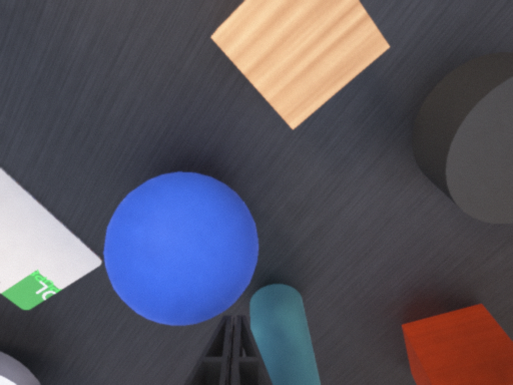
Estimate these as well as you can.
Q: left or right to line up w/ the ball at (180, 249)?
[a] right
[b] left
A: b
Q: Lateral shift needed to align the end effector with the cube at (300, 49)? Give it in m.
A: right 0.020 meters
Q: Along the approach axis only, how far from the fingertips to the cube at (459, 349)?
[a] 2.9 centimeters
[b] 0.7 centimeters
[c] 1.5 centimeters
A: a
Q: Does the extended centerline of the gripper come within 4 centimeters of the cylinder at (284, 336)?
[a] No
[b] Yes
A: b
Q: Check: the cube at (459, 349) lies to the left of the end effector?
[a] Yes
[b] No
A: b
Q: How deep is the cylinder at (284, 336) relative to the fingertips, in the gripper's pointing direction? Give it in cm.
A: 1.4 centimeters
